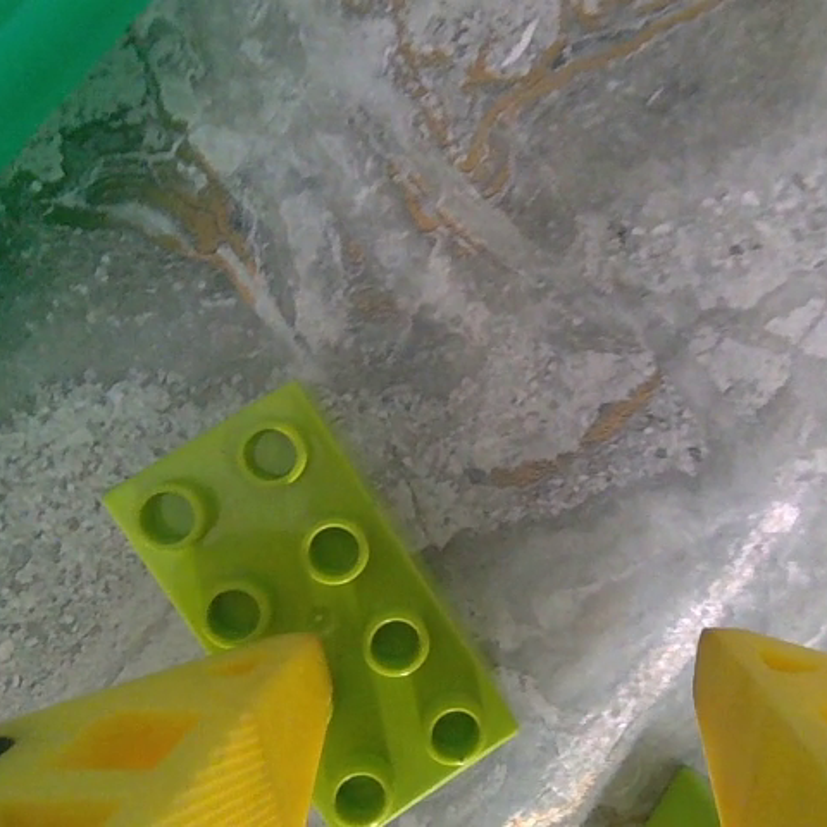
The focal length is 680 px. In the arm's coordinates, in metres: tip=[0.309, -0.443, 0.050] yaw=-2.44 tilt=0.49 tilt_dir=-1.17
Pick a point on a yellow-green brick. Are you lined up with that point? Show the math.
Yellow-green brick: pixel (317, 603)
Going straight down, the gripper lands at: (481, 614)
Error right in the picture ≈ -0.026 m
Error up in the picture ≈ 0.008 m
Picture right, in the arm's axes = (cos(yaw), sin(yaw)) = (cos(-2.44), sin(-2.44)) = (-0.764, -0.645)
Picture up, in the arm's axes = (-sin(yaw), cos(yaw)) = (0.645, -0.764)
Move = error right × picture right + error up × picture up = -0.026 × (-0.764, -0.645) + 0.008 × (0.645, -0.764) = (0.025, 0.011) m
Goal = tip + move = (0.309, -0.443) + (0.025, 0.011) = (0.334, -0.432) m
Distance to move = √(0.025² + 0.011²) = 0.027 m
Lined up (within 0.02 m)? 0.027 ≥ 0.02, so no
